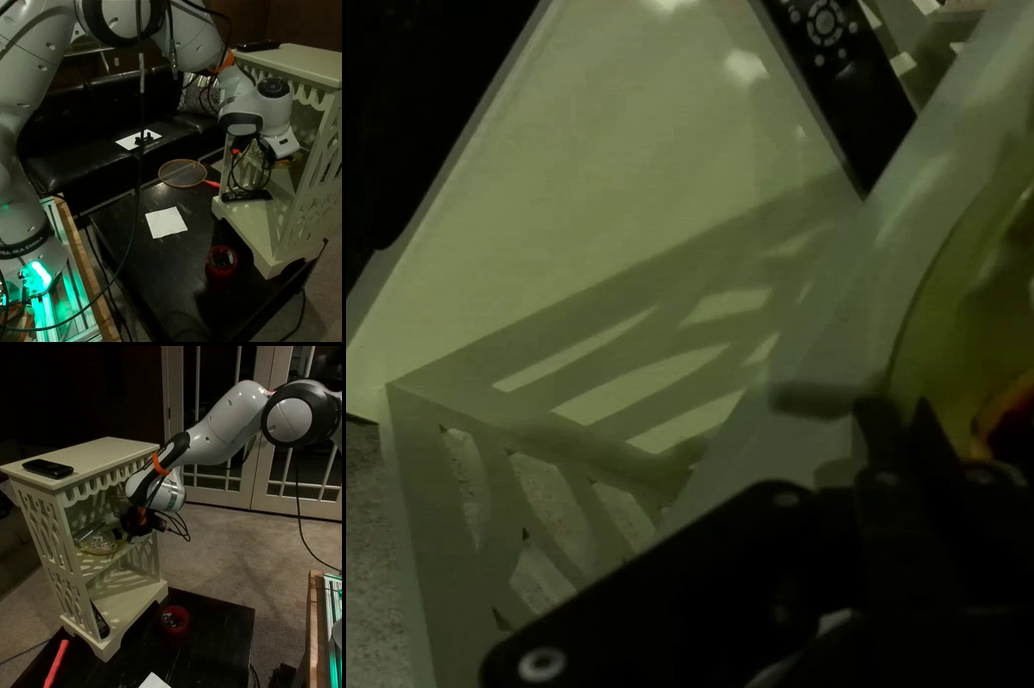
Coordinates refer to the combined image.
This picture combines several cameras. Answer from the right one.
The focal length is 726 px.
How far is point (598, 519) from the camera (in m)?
0.427
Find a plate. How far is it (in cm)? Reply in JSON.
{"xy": [969, 327], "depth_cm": 16.6}
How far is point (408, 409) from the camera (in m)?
0.418
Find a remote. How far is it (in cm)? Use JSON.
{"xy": [839, 79], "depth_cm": 45.6}
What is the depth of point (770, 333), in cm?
53.6
